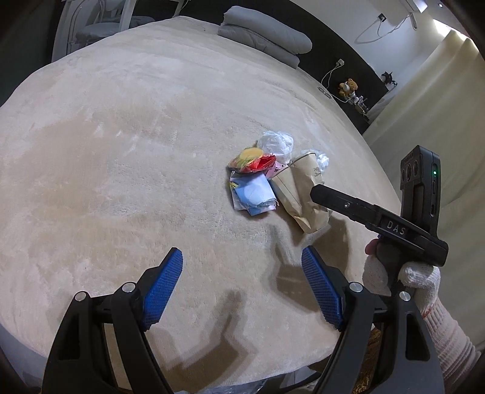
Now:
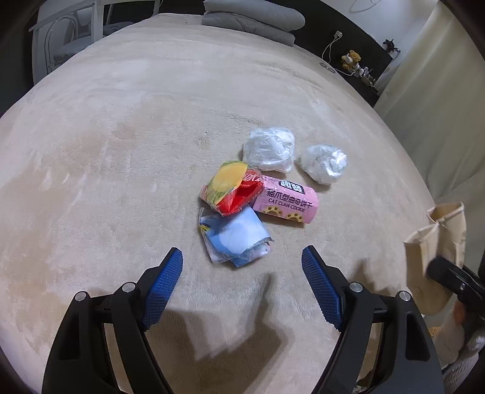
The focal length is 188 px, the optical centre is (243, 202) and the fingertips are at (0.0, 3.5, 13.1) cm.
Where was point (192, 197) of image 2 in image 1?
[221, 166]
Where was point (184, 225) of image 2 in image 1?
[216, 182]
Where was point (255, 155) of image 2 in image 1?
[266, 147]
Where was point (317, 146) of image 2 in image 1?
[308, 150]
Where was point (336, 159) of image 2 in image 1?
[321, 160]
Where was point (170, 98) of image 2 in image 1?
[205, 96]
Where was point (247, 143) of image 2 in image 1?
[260, 139]
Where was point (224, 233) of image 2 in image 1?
[249, 187]
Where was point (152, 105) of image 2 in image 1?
[193, 98]
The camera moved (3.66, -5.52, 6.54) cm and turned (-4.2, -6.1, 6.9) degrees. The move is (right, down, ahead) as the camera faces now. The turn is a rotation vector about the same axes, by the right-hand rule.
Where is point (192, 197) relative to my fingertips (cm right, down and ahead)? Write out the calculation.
Match in image 1: (221, 166)
Lens distortion: small
Corrected for the turn = (221, 166) rotated by (4.2, 6.1, -6.9) degrees = (236, 154)
Disparity in x = 236 - 192 = 44 px
Pixels from centre = 236 - 243 = -7 px
Depth = (focal length × move right - pixels from centre × move ahead) / disparity = (188 × 3.66 - (-7) × 6.54) / 44 = (688.08 - (-45.78)) / 44 = 733.86 / 44 = 16.7 cm
Right of the camera ≈ -4.7 cm
Down from the camera ≈ -0.4 cm
From the fingertips = (right, down, depth) - fingertips = (-4.7, -0.4, 16.7) - (0.0, 3.5, 13.1) = (-4.7, -3.9, 3.6) cm
Between the fingers? no
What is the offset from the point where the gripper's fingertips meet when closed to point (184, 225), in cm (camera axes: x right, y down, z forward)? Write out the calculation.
Match in image 1: (216, 182)
Lens distortion: small
Corrected for the turn = (216, 182) rotated by (4.2, 6.1, -6.9) degrees = (233, 170)
Disparity in y = 170 - 225 = -55 px
Pixels from centre = 170 - 202 = -32 px
Depth = (focal length × move down - pixels from centre × move ahead) / disparity = (188 × (-5.52) - (-32) × 6.54) / (-55) = (-1037.76 - (-209.28)) / (-55) = -828.48 / (-55) = 15.1 cm
Right of the camera ≈ -4.9 cm
Down from the camera ≈ 1.9 cm
From the fingertips = (right, down, depth) - fingertips = (-4.9, 1.9, 15.1) - (0.0, 3.5, 13.1) = (-4.9, -1.6, 2.0) cm
Between the fingers? no
